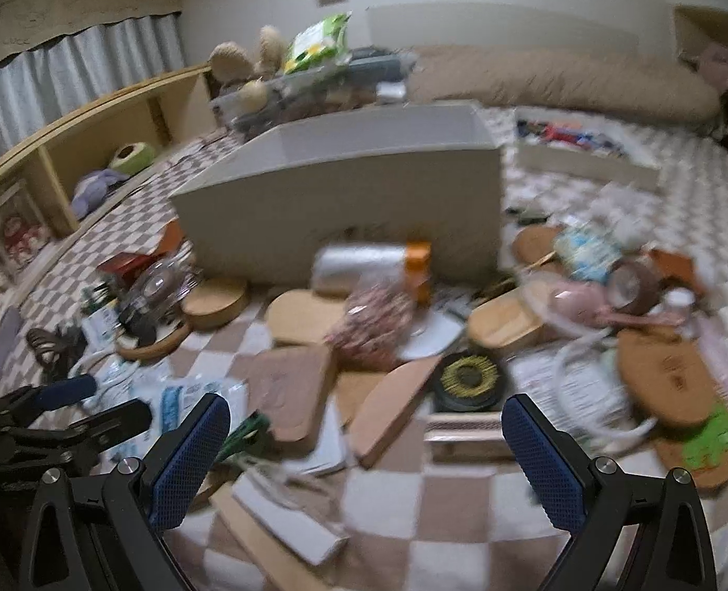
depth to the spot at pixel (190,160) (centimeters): 82.2
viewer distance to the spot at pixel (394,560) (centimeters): 12.1
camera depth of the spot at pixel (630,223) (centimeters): 23.0
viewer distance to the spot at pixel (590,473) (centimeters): 5.9
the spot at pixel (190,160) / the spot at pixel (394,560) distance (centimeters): 104.4
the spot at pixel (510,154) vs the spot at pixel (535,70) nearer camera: spot at pixel (510,154)
